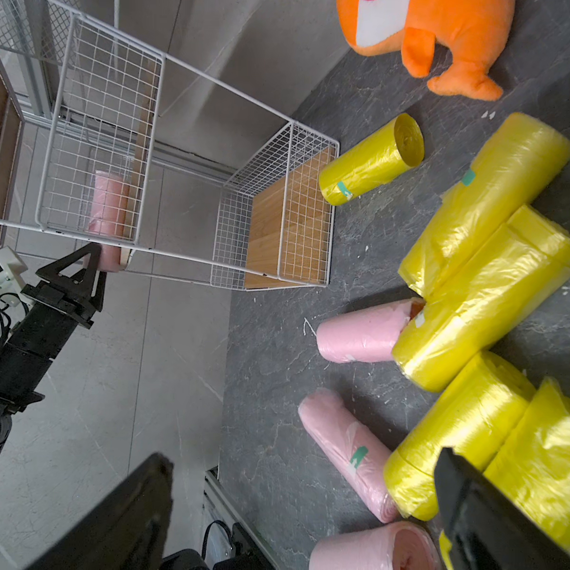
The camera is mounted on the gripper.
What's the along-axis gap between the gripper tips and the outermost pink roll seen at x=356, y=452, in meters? 0.147 m
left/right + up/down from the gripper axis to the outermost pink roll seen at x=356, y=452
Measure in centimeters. 4.3 cm to the right and 18.4 cm down
